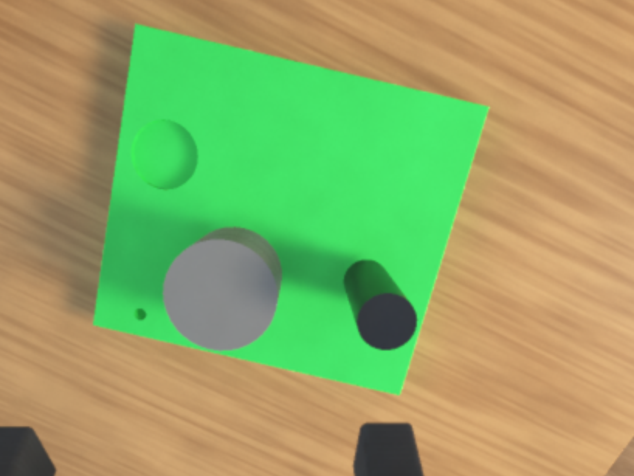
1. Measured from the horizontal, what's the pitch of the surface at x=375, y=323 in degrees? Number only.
0
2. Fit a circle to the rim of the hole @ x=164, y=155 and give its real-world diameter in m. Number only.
0.031
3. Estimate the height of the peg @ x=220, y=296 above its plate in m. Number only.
0.041
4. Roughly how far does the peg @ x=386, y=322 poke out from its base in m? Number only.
0.064
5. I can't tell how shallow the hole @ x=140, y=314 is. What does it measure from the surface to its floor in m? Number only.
0.004
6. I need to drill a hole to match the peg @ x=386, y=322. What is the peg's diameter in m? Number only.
0.021
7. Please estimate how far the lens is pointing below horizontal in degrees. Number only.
82
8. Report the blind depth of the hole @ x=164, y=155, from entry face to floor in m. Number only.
0.005
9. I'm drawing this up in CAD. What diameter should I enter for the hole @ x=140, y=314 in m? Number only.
0.006
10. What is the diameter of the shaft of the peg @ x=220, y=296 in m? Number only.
0.046
